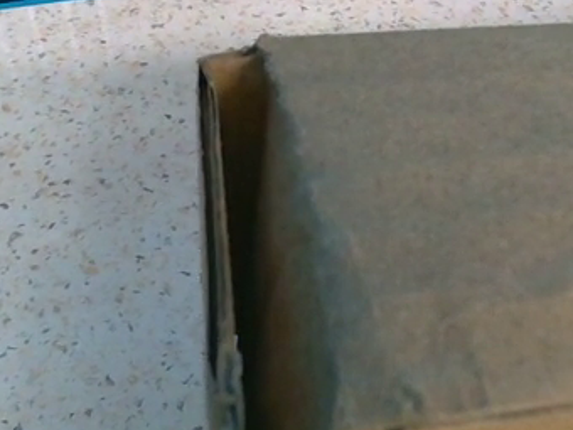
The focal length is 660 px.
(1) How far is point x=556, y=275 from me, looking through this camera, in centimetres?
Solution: 6.8
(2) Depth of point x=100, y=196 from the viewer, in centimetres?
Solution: 25.9
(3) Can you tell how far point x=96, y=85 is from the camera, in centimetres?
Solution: 29.0
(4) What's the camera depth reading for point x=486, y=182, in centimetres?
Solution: 7.8
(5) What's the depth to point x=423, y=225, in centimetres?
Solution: 7.2
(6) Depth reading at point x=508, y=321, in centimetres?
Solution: 6.3
